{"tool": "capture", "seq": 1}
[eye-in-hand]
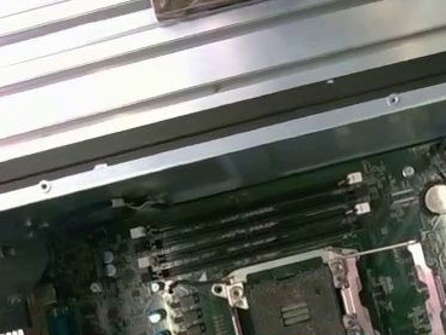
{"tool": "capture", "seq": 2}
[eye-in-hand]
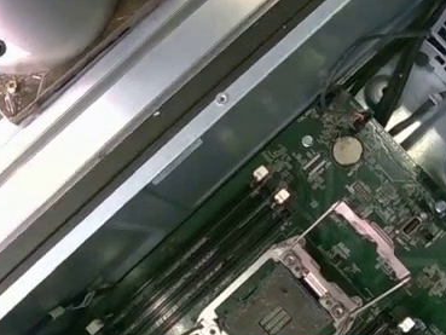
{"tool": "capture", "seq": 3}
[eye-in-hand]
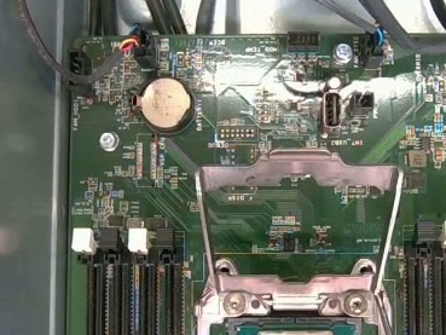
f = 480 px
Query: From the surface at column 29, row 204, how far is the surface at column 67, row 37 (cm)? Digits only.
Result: 7
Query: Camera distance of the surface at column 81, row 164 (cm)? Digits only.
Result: 20
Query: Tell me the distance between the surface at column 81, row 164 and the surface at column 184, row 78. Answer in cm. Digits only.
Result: 5
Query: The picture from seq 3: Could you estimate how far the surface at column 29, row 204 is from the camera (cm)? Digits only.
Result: 18
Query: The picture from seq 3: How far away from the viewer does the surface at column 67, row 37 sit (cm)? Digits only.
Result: 21
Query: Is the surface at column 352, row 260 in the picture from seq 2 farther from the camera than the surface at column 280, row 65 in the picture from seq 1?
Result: no
